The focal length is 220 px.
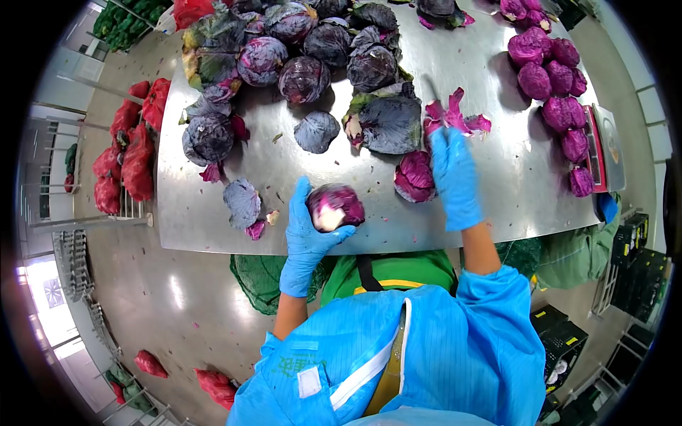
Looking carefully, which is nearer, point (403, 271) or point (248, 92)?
point (403, 271)

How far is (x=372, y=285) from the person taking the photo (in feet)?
1.283

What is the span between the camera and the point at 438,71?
439 millimetres

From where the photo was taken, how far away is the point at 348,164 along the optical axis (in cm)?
46.8

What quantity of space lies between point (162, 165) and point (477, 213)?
87.0 centimetres

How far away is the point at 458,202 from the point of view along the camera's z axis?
0.934ft

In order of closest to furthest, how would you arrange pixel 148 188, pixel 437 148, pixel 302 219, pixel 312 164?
pixel 437 148 → pixel 302 219 → pixel 312 164 → pixel 148 188

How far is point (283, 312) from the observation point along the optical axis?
0.346 meters

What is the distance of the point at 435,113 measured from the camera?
0.433 meters

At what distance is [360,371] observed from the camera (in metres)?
0.155

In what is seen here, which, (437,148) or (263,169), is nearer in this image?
(437,148)

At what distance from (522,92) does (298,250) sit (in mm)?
723

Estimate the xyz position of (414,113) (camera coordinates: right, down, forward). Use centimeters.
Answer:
(13.6, -19.3, 40.0)

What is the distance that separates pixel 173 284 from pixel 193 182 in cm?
163.8

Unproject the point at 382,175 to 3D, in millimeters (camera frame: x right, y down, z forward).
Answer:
(74, -71, 459)

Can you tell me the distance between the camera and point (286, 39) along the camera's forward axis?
0.398 meters

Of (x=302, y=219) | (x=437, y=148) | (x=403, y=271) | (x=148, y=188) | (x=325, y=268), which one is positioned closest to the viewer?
(x=437, y=148)

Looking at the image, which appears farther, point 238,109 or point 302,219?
point 238,109

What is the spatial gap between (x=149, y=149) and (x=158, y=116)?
705mm

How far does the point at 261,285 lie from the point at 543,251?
1.296 metres

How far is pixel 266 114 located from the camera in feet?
1.599

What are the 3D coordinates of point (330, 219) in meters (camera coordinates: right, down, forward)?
(-0.027, 0.018, 0.364)

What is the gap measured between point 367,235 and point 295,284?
0.647 feet
